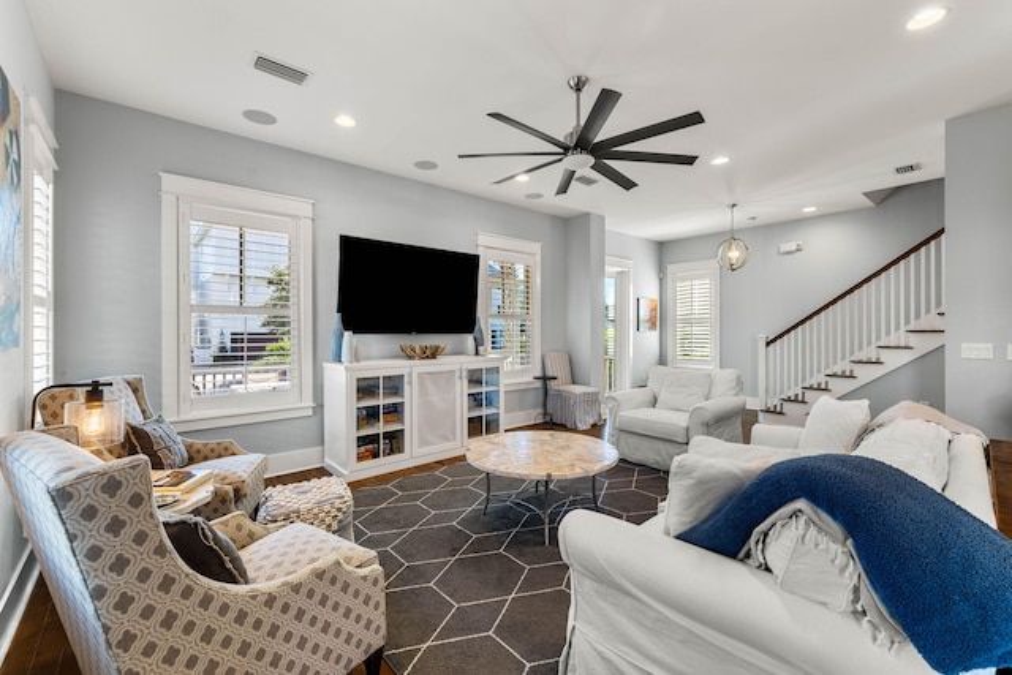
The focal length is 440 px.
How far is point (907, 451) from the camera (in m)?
1.664
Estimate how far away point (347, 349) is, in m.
3.945
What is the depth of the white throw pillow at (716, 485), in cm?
136.8
